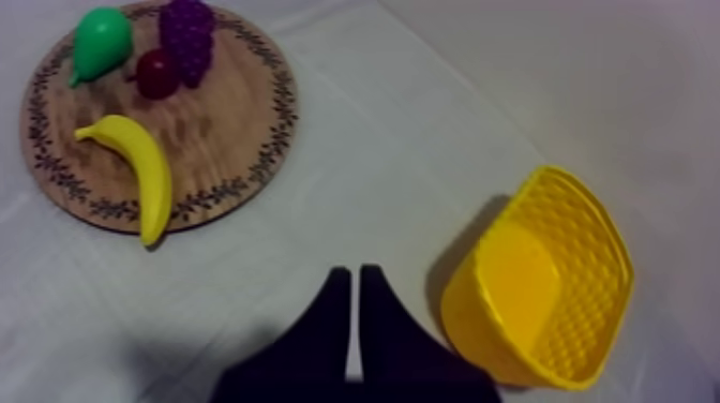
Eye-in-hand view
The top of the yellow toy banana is 4.2 cm above the tabletop.
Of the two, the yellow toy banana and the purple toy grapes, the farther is the purple toy grapes.
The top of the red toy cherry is 4.0 cm above the tabletop.
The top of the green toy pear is 5.4 cm above the tabletop.
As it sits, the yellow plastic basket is 10.2 cm tall.
